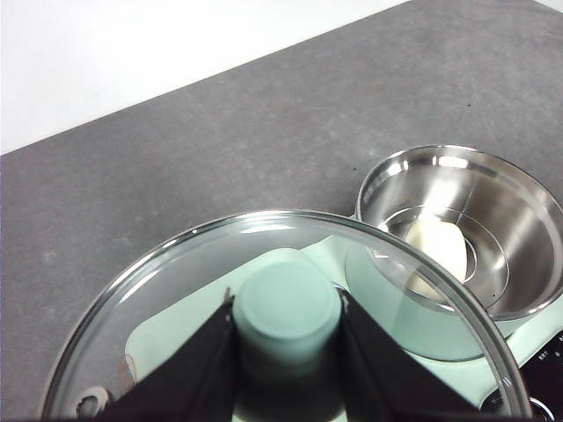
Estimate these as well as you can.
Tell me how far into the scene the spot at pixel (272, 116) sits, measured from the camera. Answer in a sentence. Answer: In camera coordinates, the spot at pixel (272, 116) has a depth of 23.1 inches.
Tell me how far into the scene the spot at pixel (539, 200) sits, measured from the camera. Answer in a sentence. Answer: In camera coordinates, the spot at pixel (539, 200) has a depth of 12.7 inches.
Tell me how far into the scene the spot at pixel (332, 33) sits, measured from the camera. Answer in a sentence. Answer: In camera coordinates, the spot at pixel (332, 33) has a depth of 28.4 inches.
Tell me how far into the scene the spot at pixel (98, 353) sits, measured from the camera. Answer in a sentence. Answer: In camera coordinates, the spot at pixel (98, 353) has a depth of 6.1 inches.
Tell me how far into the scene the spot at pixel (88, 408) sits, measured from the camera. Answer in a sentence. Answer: In camera coordinates, the spot at pixel (88, 408) has a depth of 5.6 inches.
